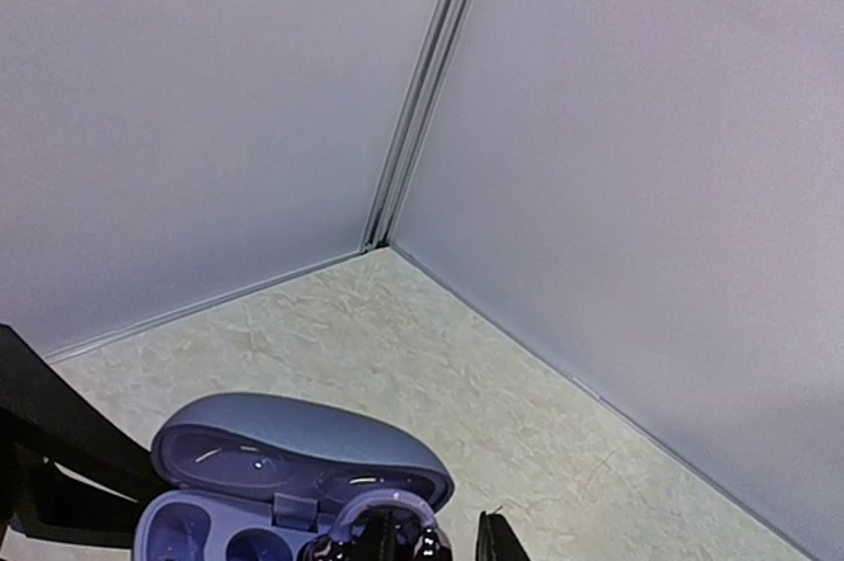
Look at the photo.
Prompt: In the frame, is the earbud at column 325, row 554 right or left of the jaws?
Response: Left.

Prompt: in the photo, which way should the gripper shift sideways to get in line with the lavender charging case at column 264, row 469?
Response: Left.

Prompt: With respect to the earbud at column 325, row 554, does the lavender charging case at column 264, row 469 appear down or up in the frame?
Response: Up.

